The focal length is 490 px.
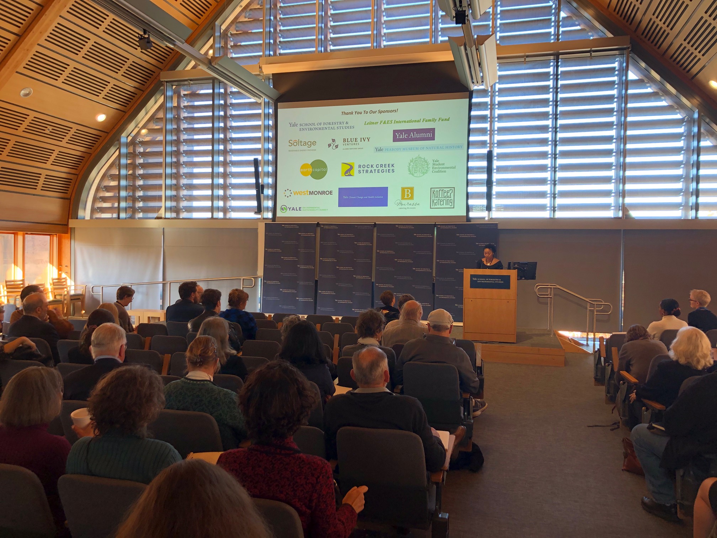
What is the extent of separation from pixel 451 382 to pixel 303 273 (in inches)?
293

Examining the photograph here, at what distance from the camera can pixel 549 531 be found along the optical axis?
2.81 m

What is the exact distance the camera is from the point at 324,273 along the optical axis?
1055cm

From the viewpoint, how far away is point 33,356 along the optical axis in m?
3.92

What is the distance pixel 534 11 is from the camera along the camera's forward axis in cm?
996

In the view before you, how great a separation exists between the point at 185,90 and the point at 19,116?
142 inches

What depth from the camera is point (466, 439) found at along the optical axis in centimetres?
379

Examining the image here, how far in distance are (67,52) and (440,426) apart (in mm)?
10500

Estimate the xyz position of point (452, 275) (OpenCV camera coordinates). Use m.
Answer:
(1.86, 0.12, 9.74)

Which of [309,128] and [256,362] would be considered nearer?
[256,362]

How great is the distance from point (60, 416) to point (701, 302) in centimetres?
701

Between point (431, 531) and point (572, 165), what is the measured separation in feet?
29.1

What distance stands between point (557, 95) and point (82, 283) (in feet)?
39.6

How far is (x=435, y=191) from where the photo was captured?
9.93 m

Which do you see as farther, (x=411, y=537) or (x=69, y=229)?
(x=69, y=229)

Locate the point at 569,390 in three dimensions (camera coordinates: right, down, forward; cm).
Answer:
(251, 144, 583)

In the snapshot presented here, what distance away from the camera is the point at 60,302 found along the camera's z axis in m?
11.4

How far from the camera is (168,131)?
478 inches

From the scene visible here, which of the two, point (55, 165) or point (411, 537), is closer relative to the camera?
point (411, 537)

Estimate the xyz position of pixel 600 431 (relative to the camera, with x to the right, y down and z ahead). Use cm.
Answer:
(219, 147, 446)

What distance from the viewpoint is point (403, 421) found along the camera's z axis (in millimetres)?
2338

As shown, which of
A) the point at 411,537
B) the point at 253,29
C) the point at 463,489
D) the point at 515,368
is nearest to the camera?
the point at 411,537

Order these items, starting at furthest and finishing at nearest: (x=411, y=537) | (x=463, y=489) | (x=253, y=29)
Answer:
(x=253, y=29)
(x=463, y=489)
(x=411, y=537)
